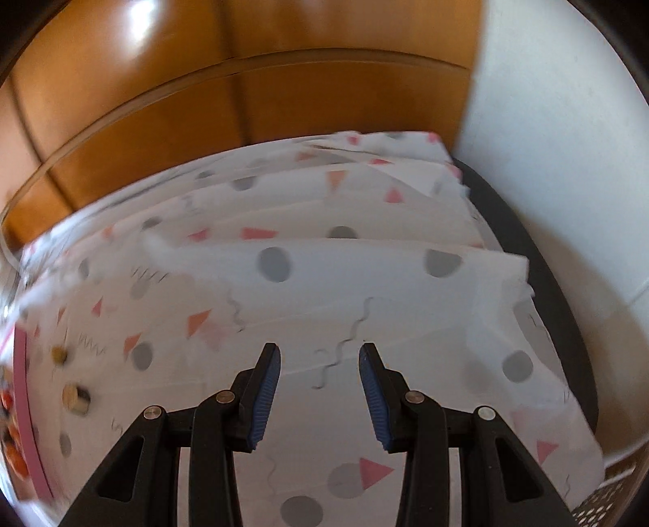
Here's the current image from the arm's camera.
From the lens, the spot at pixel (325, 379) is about 182 mm away.
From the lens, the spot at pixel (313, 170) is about 267 mm away.
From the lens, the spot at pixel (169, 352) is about 195 mm away.
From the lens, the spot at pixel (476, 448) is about 51 mm away.
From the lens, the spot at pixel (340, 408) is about 170 mm away.
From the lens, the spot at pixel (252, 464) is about 146 mm away.
